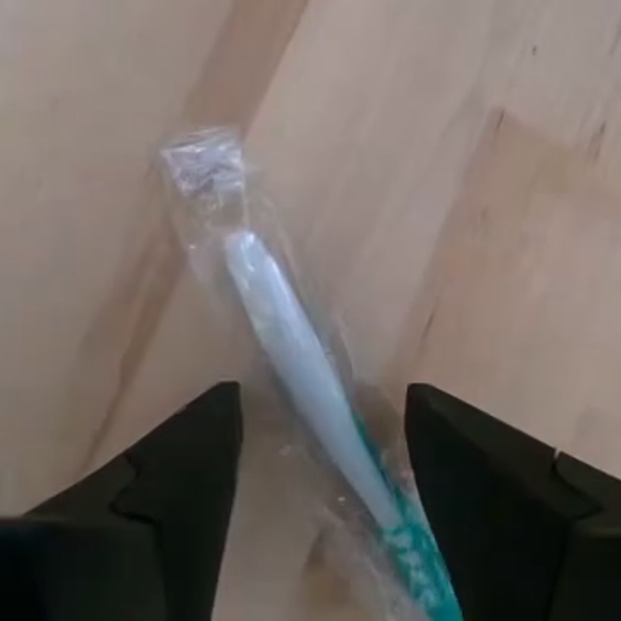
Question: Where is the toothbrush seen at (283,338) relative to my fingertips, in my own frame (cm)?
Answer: left 1 cm / up 2 cm / back 1 cm

